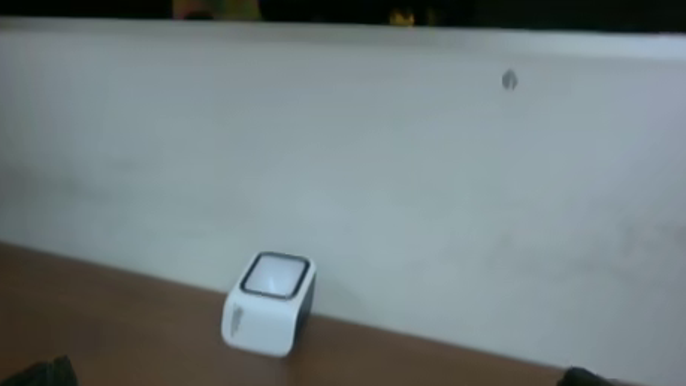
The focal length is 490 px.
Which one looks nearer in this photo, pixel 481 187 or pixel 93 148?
pixel 481 187

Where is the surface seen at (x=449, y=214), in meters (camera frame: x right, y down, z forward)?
(0.131, 0.028, 0.616)

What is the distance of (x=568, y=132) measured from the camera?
1.857 feet

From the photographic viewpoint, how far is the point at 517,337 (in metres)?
0.617

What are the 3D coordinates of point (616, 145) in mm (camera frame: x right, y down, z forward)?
(298, -51, 556)

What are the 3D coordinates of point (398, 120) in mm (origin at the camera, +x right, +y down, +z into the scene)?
(67, -89, 614)

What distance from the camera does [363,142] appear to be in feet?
2.066

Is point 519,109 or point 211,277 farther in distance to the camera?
point 211,277

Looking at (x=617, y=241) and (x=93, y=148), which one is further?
(x=93, y=148)

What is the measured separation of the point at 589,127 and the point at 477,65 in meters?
0.141

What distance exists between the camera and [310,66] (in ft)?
2.073

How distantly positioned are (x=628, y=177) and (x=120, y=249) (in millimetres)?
713

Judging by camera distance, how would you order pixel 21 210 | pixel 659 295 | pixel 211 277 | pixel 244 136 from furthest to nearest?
pixel 21 210 > pixel 211 277 > pixel 244 136 > pixel 659 295

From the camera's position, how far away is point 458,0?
678mm

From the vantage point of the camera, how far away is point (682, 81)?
0.529 meters

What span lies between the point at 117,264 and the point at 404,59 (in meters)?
0.549

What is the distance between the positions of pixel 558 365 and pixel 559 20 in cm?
43.6

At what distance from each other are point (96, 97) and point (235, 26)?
0.850 feet

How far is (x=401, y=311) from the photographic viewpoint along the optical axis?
651mm

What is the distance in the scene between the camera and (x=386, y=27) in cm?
60.4

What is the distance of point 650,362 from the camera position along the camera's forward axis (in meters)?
0.581

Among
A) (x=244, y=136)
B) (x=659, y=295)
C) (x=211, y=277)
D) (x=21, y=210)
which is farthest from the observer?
(x=21, y=210)

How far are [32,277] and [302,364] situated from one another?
458 mm
